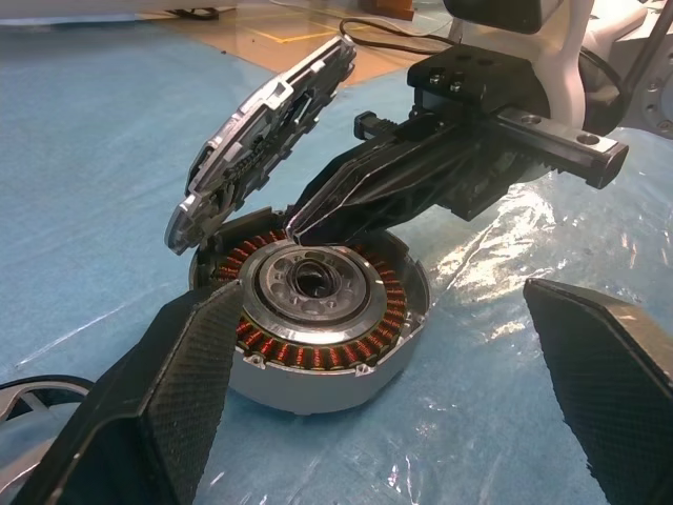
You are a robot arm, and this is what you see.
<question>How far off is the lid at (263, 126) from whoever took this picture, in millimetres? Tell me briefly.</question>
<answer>Close to 130 millimetres.</answer>
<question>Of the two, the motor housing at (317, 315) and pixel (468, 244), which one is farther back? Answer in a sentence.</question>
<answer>The farther one is pixel (468, 244).</answer>
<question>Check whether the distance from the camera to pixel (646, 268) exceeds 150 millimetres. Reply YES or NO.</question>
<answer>YES.</answer>
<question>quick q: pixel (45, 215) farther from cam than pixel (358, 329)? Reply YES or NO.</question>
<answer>YES.</answer>
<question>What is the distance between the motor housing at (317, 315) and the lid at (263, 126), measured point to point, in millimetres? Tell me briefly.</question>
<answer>About 68 millimetres apart.</answer>
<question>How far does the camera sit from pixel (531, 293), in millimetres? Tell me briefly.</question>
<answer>98 millimetres, roughly.</answer>
